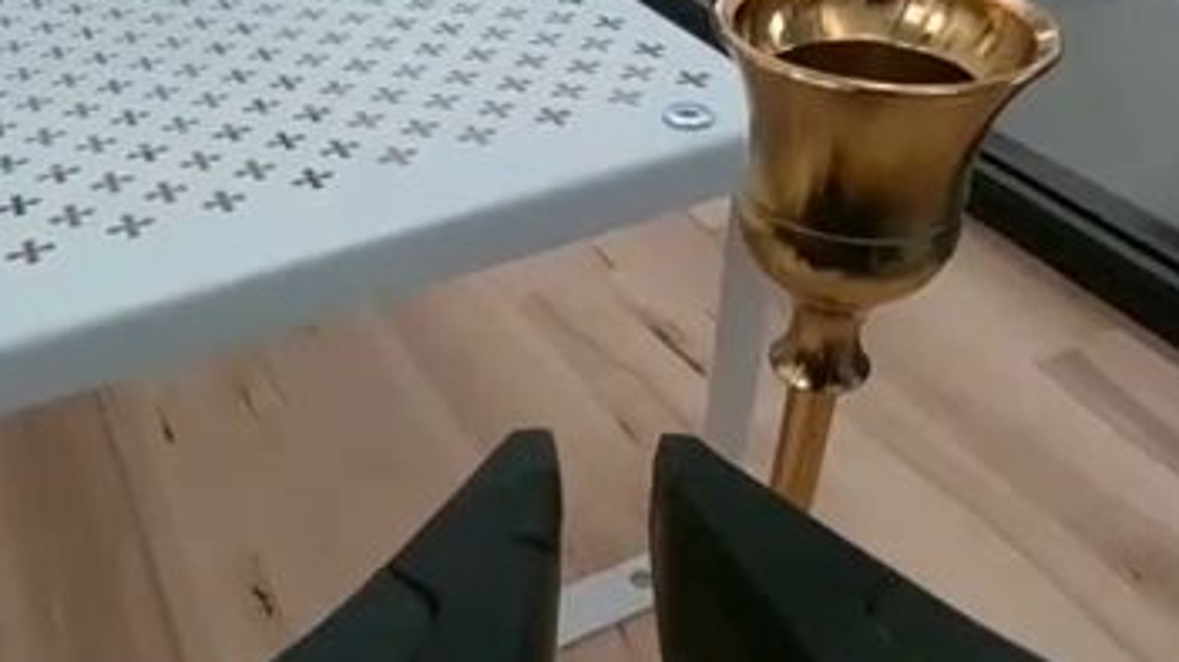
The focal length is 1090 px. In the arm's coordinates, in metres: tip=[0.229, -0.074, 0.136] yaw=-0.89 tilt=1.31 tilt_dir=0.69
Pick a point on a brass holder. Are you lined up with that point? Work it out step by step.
Brass holder: at (854, 186)
Going straight down, the gripper lands at: (596, 588)
Offset right in the image ≈ 0.023 m
Offset up in the image ≈ 0.012 m
Image right, in the arm's axes = (cos(yaw), sin(yaw)) = (cos(-0.89), sin(-0.89)) = (0.629, -0.777)
Image up, in the arm's axes = (-sin(yaw), cos(yaw)) = (0.777, 0.629)
Move = offset right × image right + offset up × image up = 0.023 × (0.629, -0.777) + 0.012 × (0.777, 0.629) = (0.024, -0.010) m
New position = tip + move = (0.229, -0.074) + (0.024, -0.010) = (0.253, -0.084) m
Distance to move = √(0.024² + (-0.010)²) = 0.026 m
Lined up (within 0.02 m)? 0.026 ≥ 0.02, so no
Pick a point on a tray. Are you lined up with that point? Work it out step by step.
Tray: at (65, 52)
Going straight down, the gripper lands at: (596, 588)
Offset right in the image ≈ -0.105 m
Offset up in the image ≈ 0.139 m
Image right, in the arm's axes = (cos(yaw), sin(yaw)) = (cos(-0.89), sin(-0.89)) = (0.629, -0.777)
Image up, in the arm's axes = (-sin(yaw), cos(yaw)) = (0.777, 0.629)
Move = offset right × image right + offset up × image up = -0.105 × (0.629, -0.777) + 0.139 × (0.777, 0.629) = (0.042, 0.169) m
New position = tip + move = (0.229, -0.074) + (0.042, 0.169) = (0.271, 0.095) m
Distance to move = √(0.042² + 0.169²) = 0.174 m
Lined up (within 0.02 m)? 0.174 ≥ 0.02, so no
